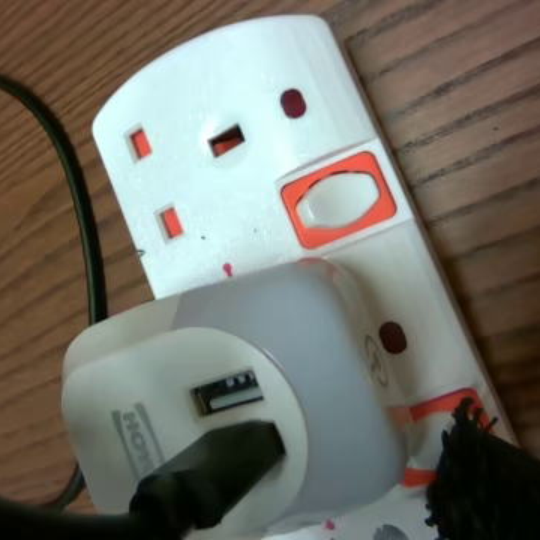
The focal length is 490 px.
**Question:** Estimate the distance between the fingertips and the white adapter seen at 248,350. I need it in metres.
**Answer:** 0.03 m

